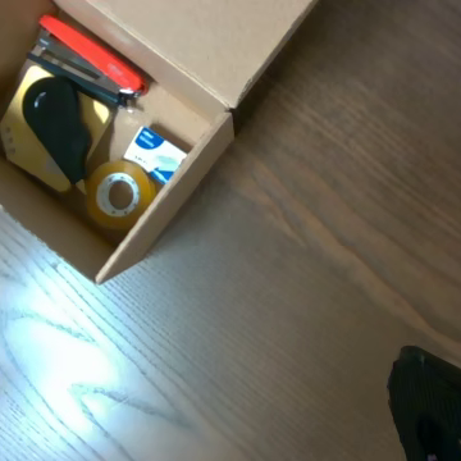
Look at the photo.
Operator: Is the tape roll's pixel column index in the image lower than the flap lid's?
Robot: Yes
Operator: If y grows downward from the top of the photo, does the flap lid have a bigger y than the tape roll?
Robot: No
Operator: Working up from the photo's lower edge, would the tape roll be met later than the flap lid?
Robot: No
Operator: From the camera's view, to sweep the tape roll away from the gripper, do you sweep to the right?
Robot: No
